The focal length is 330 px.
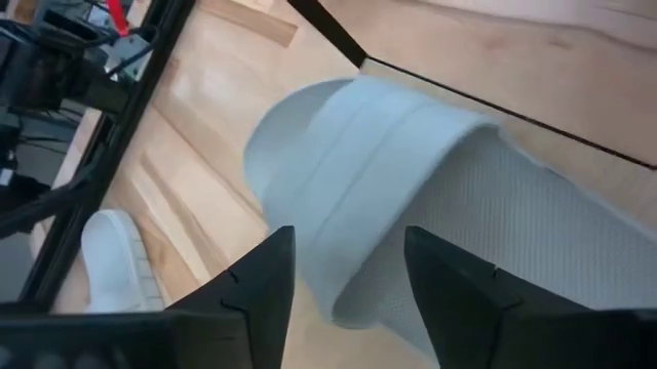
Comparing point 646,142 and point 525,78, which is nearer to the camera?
point 646,142

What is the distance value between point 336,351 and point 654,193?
18.0cm

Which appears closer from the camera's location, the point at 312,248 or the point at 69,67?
the point at 312,248

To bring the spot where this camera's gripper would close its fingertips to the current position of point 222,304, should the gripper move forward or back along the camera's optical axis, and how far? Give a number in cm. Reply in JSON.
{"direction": "back", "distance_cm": 5.2}

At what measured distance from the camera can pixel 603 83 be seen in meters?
0.179

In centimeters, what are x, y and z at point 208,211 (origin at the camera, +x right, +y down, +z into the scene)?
(-12.1, 3.0, 34.5)

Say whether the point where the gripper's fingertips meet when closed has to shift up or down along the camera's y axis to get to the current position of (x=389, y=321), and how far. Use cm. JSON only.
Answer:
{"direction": "down", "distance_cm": 4.3}

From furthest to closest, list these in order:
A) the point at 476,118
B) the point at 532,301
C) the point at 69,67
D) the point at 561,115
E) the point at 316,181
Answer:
the point at 69,67 → the point at 561,115 → the point at 316,181 → the point at 476,118 → the point at 532,301

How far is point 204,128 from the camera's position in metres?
0.376

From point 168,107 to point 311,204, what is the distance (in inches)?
14.31

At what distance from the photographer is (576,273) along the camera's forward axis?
0.118 m

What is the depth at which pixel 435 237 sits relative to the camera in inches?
3.76

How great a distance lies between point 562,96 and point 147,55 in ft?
1.515

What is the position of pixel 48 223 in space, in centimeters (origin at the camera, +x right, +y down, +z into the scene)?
(-48.7, 7.3, 57.9)

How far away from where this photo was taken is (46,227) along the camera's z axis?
0.585 meters

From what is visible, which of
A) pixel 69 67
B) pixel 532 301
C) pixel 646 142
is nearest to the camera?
pixel 532 301

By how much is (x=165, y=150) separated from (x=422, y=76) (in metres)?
0.323

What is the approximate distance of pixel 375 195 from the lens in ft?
0.400

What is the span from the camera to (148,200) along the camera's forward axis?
41.7 cm

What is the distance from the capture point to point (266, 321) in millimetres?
66

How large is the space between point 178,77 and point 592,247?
0.453m

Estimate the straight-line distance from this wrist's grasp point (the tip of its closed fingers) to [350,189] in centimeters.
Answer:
2.6

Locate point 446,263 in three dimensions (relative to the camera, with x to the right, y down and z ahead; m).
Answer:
(0.029, 0.019, 0.080)

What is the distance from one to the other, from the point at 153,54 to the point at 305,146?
0.388 metres

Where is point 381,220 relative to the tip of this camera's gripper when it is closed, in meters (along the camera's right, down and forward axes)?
(0.009, -0.005, 0.008)

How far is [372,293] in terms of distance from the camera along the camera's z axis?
0.143 metres

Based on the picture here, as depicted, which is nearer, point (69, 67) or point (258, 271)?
point (258, 271)
